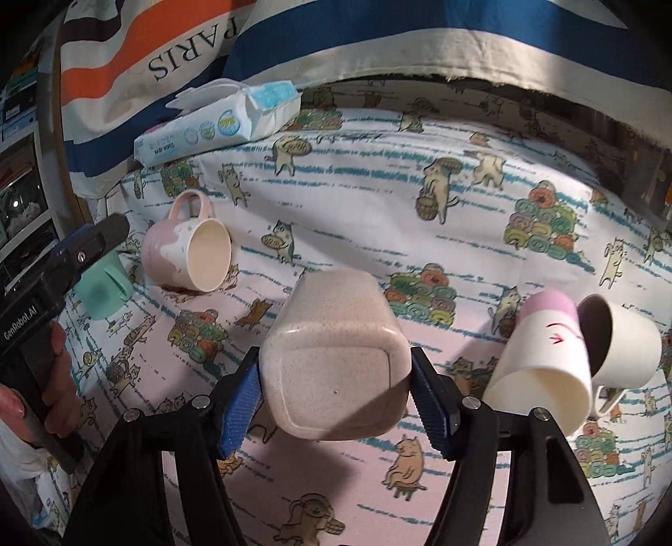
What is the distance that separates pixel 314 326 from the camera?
0.095 m

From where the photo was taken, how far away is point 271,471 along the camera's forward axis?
0.426 feet

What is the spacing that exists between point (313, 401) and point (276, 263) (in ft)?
0.685

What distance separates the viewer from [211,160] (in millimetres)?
231

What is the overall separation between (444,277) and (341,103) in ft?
0.860

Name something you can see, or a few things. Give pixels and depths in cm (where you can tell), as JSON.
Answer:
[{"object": "white mug", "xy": [622, 345]}, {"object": "pink-and-cream cup", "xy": [542, 366], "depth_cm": 10.0}, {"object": "speckled beige square cup", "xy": [336, 357], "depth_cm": 9.5}]

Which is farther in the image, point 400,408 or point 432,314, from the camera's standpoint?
point 432,314

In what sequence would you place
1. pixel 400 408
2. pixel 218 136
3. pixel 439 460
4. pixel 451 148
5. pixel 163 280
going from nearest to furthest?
pixel 400 408, pixel 439 460, pixel 451 148, pixel 218 136, pixel 163 280

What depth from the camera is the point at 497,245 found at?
0.608 feet

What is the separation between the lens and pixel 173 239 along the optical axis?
0.228 m

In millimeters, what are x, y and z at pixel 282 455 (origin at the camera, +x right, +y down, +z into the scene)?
(-36, 113, 140)

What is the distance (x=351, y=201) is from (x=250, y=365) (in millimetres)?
162

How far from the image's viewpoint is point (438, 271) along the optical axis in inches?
8.60

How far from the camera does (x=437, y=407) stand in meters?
0.073

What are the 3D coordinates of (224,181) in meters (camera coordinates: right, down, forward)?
(-0.119, -0.109, 0.242)

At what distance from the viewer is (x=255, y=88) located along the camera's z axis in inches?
8.05

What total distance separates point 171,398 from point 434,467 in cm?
20.7

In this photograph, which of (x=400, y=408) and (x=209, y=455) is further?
(x=400, y=408)
